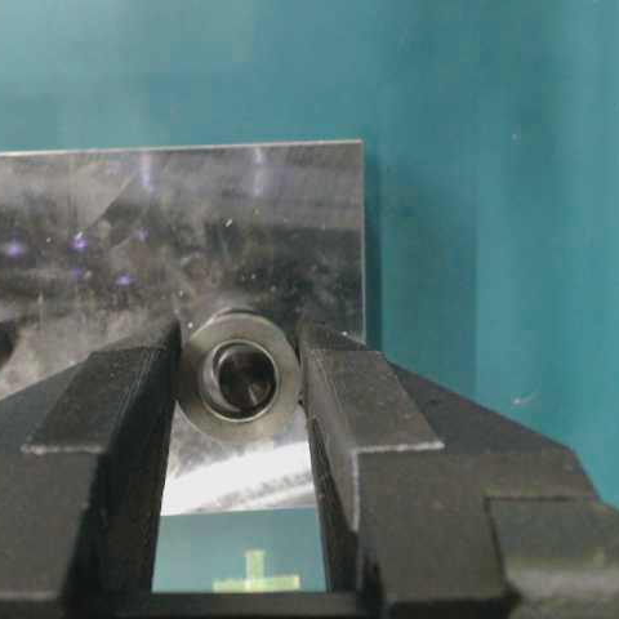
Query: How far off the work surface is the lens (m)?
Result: The camera is at 0.24m.
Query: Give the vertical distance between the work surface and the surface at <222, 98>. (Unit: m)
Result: Its height is 0.00m.
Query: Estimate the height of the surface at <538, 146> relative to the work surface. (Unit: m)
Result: It's 0.00m up.
